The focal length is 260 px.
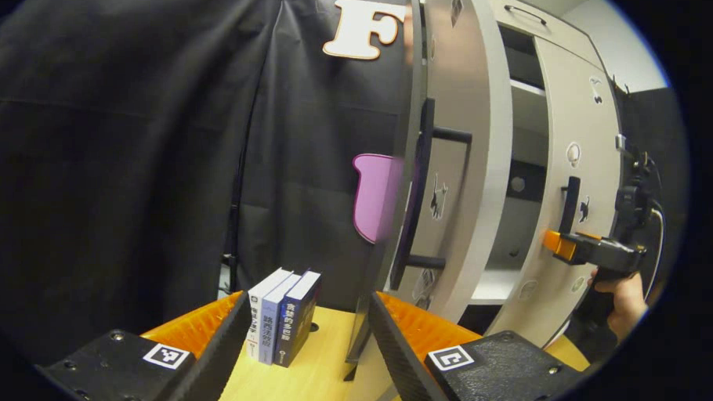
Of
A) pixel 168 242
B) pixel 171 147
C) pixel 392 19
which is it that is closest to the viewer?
pixel 171 147

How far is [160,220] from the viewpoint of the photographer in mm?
450

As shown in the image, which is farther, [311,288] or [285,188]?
[285,188]

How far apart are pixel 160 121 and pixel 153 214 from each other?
0.237 m

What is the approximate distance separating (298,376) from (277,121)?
2.552 feet

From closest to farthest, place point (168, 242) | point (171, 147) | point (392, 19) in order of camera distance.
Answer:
1. point (171, 147)
2. point (168, 242)
3. point (392, 19)

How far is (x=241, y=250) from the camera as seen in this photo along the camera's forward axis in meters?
0.696

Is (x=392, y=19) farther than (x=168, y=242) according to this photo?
Yes

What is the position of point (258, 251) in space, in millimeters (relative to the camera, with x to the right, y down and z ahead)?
(-294, 183, 708)

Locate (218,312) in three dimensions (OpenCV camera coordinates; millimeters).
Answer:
(-67, 67, 102)

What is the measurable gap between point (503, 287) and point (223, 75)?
870 mm

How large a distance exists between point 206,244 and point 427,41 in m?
0.743

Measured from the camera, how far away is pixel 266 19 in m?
0.560

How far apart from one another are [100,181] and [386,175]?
0.681m

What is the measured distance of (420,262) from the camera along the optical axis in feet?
0.526

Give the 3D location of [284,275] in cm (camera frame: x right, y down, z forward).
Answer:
(-16.2, 20.0, 54.2)

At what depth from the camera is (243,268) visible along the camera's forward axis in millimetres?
710

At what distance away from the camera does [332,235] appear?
2.419 ft

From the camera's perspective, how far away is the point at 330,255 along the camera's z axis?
747 millimetres

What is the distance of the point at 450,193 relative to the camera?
7.31 inches

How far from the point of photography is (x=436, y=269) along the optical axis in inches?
6.40

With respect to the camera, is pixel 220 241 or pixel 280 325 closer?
pixel 280 325

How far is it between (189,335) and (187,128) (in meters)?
0.545
